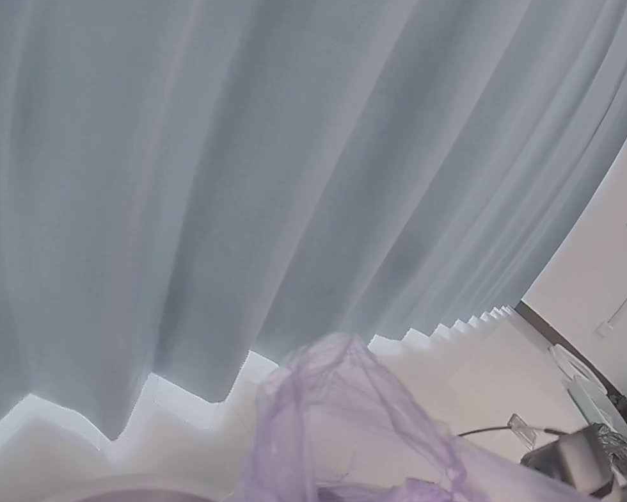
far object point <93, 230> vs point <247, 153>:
Point <247, 153>.
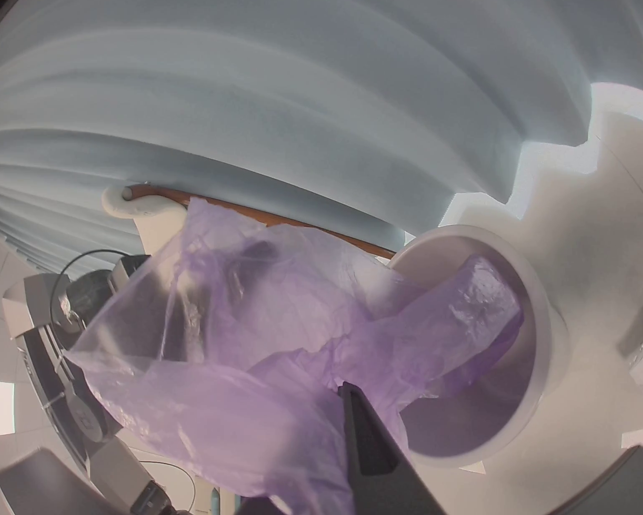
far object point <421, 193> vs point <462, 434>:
Point <421, 193>.
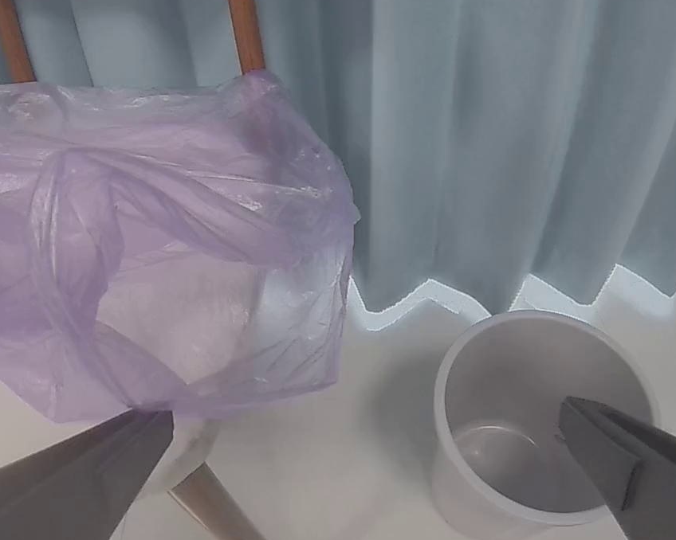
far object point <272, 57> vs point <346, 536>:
Point <346, 536>.
